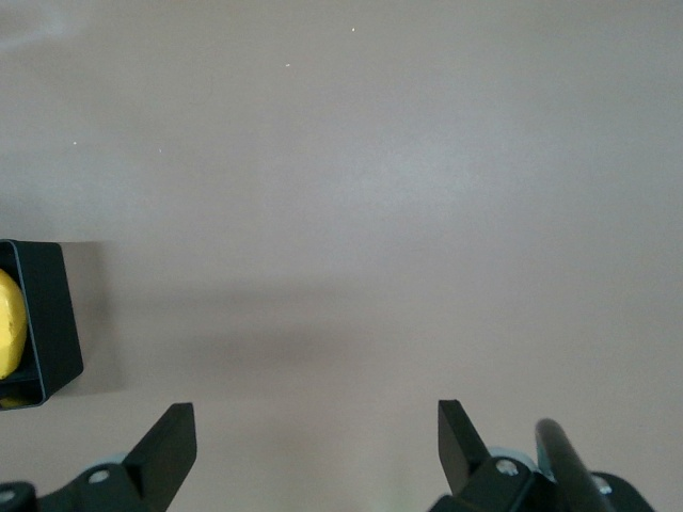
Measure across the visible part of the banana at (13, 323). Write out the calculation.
Physical size ≈ 13.3 cm
Edges: (13, 281), (13, 371)
Size in the image = 371 − 281 = 90 px
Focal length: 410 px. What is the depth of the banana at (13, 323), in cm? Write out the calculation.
Distance from the camera = focal length × physical size / size in the image = 410 × 13.3 / 90 = 60.6 cm
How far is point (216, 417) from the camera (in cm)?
69.5
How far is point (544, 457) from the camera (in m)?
0.104
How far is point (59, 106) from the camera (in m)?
0.652
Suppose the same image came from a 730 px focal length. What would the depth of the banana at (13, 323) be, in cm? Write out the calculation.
Distance from the camera = focal length × physical size / size in the image = 730 × 13.3 / 90 = 107.9 cm
